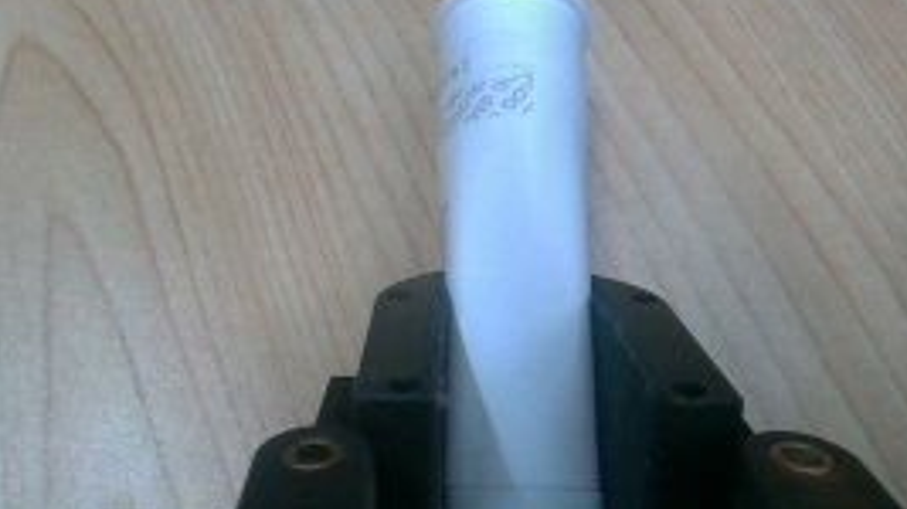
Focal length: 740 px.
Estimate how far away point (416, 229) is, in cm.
12.2
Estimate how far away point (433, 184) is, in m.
0.127
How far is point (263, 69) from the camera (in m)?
0.135
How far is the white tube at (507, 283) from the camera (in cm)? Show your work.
Actual size ~ 1.9 cm
Edge pixels: (447, 284), (590, 282)
Apparent size = sqrt((590 - 447)**2 + (284 - 282)**2) = 143 px
Depth = focal length * actual size / apparent size = 740 * 1.9 / 143 = 9.8 cm
